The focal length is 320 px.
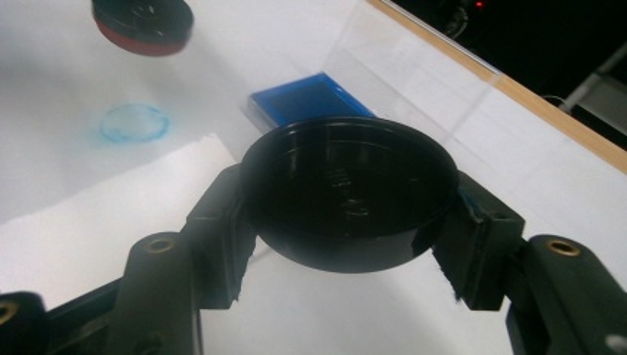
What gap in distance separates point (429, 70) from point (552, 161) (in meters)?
0.17

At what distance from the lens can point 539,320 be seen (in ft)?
0.20

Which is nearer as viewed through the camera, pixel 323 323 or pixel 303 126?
pixel 303 126

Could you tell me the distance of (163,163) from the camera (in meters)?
0.23

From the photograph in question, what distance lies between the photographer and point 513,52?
1511 mm

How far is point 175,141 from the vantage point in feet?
0.81

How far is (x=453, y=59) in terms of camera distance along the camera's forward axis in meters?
0.43

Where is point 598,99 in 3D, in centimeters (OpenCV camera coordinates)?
(117.6, -31.9, 131.6)

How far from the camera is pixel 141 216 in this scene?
7.95 inches

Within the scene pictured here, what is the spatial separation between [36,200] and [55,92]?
108mm

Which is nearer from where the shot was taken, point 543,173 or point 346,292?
point 346,292

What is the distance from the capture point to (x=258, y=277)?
192mm

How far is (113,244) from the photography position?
188mm

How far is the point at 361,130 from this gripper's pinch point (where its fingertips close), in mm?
32

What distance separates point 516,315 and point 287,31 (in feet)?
1.28

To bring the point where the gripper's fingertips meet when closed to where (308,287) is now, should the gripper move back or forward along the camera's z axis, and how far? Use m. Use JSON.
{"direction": "forward", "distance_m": 0.081}

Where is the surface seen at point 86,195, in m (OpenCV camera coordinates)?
(-0.145, 0.012, 0.204)

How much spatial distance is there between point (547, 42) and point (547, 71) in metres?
0.13

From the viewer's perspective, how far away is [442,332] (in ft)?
0.63

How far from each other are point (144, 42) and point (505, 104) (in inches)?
15.06

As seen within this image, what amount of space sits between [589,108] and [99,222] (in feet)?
5.81

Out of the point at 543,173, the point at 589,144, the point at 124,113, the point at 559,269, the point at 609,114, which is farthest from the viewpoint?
the point at 609,114

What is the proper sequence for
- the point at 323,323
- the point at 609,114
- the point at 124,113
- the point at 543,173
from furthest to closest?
the point at 609,114, the point at 543,173, the point at 124,113, the point at 323,323

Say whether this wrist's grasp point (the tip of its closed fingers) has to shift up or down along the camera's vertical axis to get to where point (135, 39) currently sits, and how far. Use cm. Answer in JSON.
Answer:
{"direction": "up", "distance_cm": 7.8}

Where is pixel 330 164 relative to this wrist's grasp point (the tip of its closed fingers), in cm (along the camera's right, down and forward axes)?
(-0.2, -1.2, 1.7)

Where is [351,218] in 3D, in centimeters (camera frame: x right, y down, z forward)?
(1.2, 1.2, 9.7)
